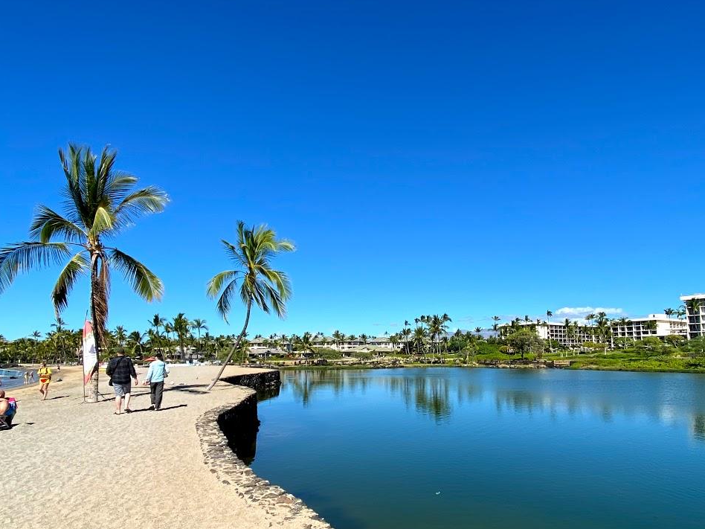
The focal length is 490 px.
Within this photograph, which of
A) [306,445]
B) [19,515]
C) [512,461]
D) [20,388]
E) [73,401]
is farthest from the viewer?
[20,388]

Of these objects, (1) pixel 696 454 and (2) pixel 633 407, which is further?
(2) pixel 633 407

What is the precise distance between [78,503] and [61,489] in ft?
2.85

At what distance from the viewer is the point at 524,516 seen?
320 inches

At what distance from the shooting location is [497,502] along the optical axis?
8.94 metres

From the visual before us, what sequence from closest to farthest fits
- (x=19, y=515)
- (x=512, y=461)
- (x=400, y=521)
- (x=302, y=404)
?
(x=19, y=515), (x=400, y=521), (x=512, y=461), (x=302, y=404)

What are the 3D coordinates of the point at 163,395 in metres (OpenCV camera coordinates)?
(-8.63, 6.28, 22.49)

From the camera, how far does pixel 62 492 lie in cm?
713

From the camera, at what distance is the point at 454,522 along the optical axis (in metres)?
7.92

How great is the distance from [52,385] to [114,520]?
36.7m

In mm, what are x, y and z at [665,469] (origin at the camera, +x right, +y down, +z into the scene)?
(7868, 5198, 11256)

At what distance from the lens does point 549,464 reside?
12.0 meters

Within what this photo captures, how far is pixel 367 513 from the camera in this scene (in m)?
8.52

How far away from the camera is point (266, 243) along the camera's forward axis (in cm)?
2454

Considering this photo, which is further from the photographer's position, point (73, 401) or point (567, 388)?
point (567, 388)

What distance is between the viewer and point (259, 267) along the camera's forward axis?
24447 millimetres

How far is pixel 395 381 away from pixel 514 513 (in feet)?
156

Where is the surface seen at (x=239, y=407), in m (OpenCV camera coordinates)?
(-3.91, 5.16, 16.81)

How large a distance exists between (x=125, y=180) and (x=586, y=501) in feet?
57.8

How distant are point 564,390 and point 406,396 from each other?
41.9ft

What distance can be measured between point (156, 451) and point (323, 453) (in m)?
5.54

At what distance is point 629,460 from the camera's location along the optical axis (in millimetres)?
12355
